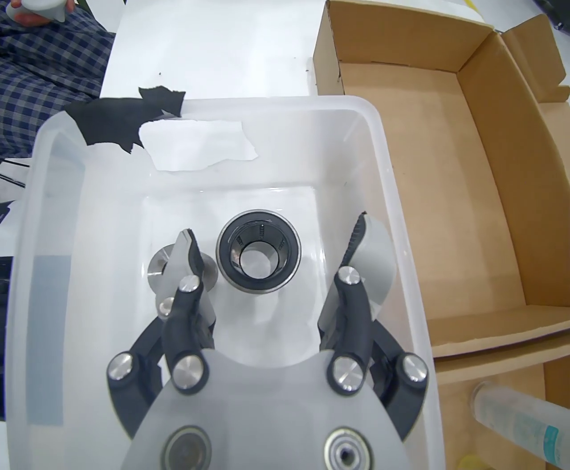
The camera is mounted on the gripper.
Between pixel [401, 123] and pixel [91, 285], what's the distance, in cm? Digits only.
35.8

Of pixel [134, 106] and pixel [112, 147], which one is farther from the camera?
pixel [112, 147]

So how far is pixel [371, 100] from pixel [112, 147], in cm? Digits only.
26.5

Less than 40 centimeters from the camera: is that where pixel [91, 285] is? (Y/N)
Y.

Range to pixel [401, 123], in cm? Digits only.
23.9

